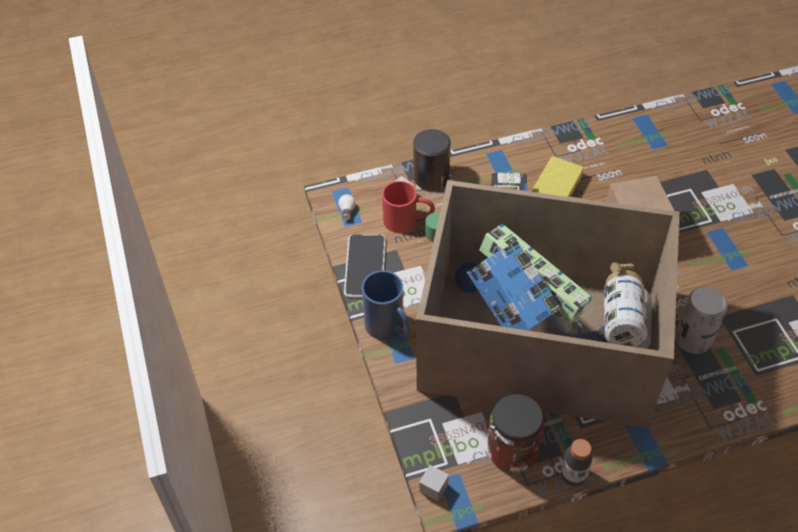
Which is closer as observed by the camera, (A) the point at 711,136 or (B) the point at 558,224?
(B) the point at 558,224

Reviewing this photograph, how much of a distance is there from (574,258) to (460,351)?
34.5cm

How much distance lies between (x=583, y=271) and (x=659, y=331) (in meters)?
0.25

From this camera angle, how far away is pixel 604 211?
1752mm

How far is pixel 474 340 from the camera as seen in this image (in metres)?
1.62

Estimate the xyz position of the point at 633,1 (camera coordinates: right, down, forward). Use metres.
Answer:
(0.811, -0.914, 3.508)

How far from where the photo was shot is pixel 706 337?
5.803 ft

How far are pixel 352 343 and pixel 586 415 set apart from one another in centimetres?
103.5

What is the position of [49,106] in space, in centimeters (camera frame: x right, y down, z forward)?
(-111.1, -50.6, 322.9)

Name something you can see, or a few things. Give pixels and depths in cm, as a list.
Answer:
- bulb (347,205): 200.5 cm
- jar (515,432): 159.5 cm

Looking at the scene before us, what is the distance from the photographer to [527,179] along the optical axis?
2.08m

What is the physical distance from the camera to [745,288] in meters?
1.90

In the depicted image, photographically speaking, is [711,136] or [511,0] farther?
[511,0]

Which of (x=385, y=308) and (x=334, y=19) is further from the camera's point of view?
(x=334, y=19)

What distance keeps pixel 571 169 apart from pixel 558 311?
45.4cm

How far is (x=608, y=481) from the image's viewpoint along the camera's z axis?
166.8 centimetres

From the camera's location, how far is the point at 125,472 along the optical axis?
2450 millimetres

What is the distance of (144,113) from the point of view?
3.21 m
